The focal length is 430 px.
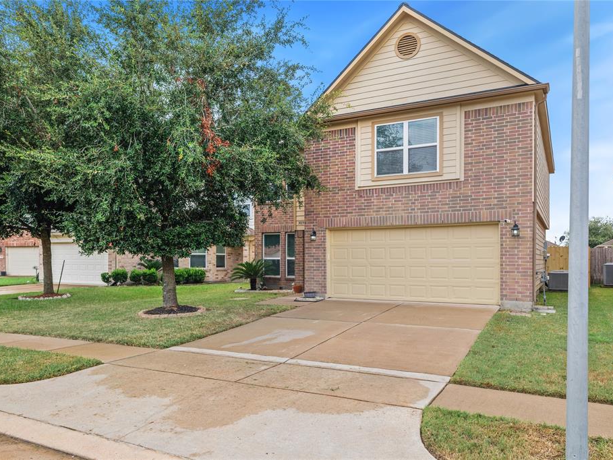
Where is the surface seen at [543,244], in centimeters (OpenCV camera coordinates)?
(907, 56, 1675)

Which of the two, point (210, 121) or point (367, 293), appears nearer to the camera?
point (210, 121)

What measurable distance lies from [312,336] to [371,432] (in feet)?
12.8

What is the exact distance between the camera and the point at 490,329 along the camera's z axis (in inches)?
307

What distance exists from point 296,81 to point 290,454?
909 cm

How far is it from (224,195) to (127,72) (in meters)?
3.26

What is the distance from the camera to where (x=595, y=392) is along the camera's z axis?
449 centimetres

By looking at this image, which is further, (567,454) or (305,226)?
(305,226)

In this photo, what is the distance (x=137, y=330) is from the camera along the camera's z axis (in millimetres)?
8200

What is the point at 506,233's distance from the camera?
1035cm

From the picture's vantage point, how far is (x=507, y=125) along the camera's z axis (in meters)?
10.5

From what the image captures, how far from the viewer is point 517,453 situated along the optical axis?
324cm

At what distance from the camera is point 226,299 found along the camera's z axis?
13.2 metres

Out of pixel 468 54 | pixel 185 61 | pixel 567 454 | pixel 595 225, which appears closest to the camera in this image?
pixel 567 454

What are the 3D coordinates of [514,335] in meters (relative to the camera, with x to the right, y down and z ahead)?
(3.50, 1.78, 7.36)

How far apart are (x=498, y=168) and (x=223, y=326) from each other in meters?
7.34

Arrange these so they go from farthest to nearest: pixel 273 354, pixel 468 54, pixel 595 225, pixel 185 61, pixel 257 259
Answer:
pixel 595 225 > pixel 257 259 > pixel 468 54 > pixel 185 61 > pixel 273 354

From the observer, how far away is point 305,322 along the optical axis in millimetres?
8923

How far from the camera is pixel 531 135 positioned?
1023 cm

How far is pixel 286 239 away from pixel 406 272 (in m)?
5.91

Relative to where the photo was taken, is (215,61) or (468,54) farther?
(468,54)

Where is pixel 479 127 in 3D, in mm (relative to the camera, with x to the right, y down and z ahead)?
(4253, -2509, 10728)

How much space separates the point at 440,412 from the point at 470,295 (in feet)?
24.0
